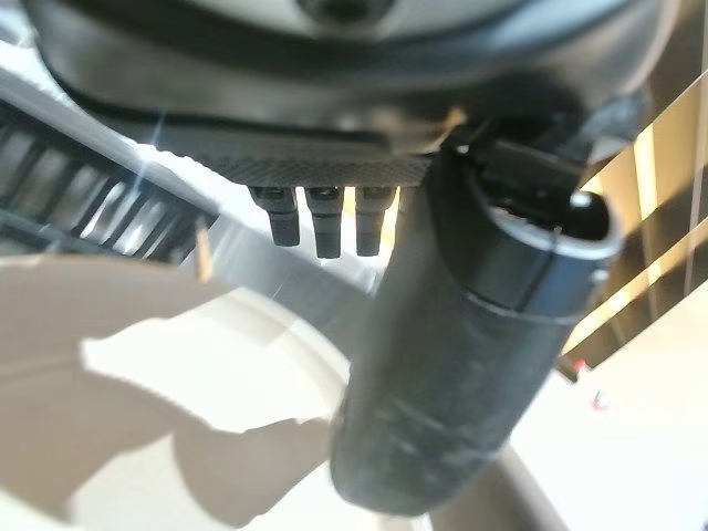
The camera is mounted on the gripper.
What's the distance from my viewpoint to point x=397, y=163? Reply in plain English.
The estimated depth of point x=397, y=163 from the camera is 7 centimetres.

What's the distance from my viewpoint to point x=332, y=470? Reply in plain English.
The estimated depth of point x=332, y=470 from the camera is 10 centimetres.

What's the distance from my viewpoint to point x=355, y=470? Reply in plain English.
The estimated depth of point x=355, y=470 from the camera is 8 centimetres.

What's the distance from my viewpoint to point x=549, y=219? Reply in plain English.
The estimated depth of point x=549, y=219 from the camera is 5 centimetres.

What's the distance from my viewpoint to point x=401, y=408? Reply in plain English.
The estimated depth of point x=401, y=408 from the camera is 7 centimetres.

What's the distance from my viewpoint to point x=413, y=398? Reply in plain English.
The estimated depth of point x=413, y=398 from the camera is 7 centimetres.

